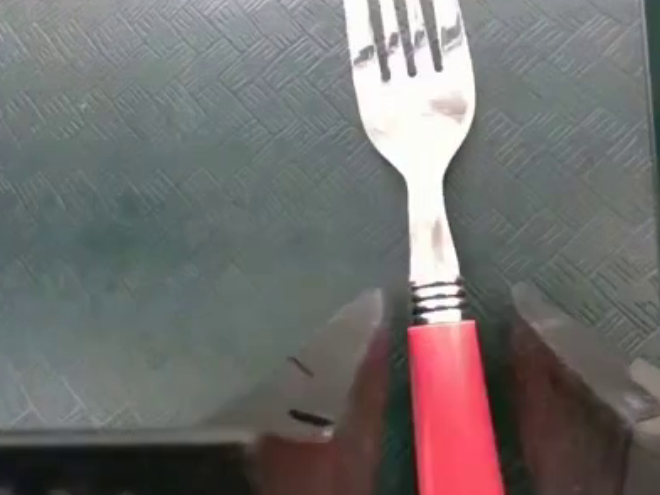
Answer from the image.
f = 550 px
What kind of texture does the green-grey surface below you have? It has a woven-looking pattern of short lines set at different angles.
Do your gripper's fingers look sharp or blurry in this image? Blurry
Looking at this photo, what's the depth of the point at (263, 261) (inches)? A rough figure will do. 5 inches.
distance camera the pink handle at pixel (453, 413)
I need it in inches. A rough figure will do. 4 inches.
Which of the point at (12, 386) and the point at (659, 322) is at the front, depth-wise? The point at (659, 322).
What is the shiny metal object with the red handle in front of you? A fork
